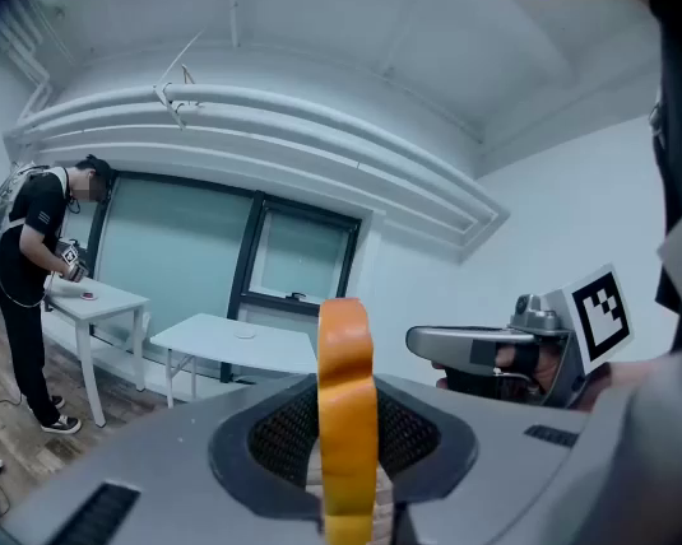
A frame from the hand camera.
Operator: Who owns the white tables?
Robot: Can't tell from the photo.
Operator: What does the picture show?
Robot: A wide-angle view of a white room with tables, pipes and windows, a person in black standing at a table on the left, and an orange object held in a gripper up close.
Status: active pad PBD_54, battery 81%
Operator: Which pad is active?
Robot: The active pad is PBD_54.
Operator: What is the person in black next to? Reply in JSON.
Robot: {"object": "person in black", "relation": "next to", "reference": "white table"}
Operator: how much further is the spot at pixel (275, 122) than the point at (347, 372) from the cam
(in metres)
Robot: Roughly 0.87 m
